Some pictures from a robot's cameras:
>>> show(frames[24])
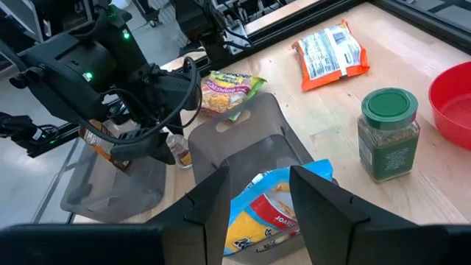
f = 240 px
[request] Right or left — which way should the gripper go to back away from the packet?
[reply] Left
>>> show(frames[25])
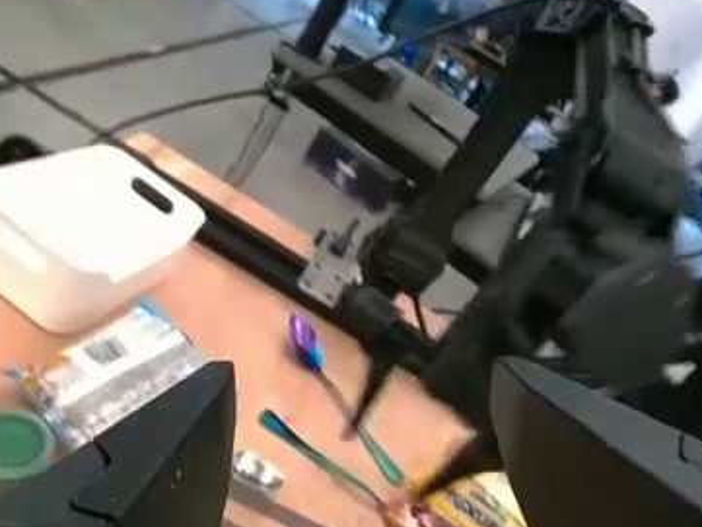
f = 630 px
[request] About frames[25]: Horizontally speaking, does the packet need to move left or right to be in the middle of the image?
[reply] Right
